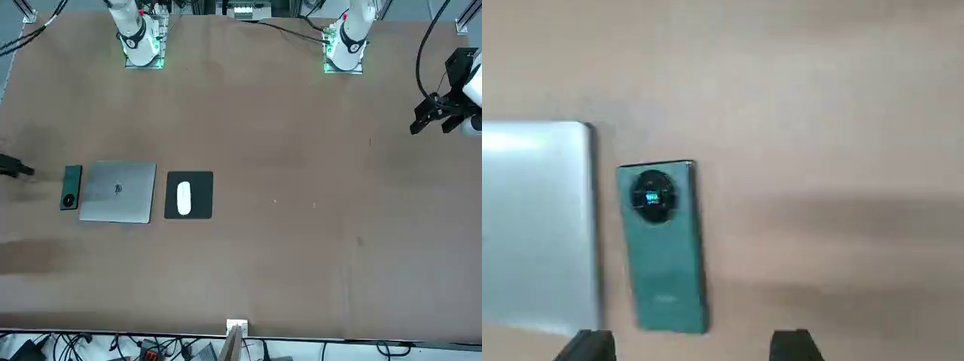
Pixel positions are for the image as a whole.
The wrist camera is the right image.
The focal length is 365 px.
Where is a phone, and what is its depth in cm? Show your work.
Pixel: (666, 267)
Edge pixels: (655, 161), (671, 331)
Apparent size = sqrt((671 - 655)**2 + (331 - 161)**2) = 171 px
Real size ~ 15.2 cm
Depth = focal length * real size / apparent size = 365 * 15.2 / 171 = 32.4 cm
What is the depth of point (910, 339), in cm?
29.0
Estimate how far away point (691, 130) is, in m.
0.306
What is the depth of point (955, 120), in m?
0.253
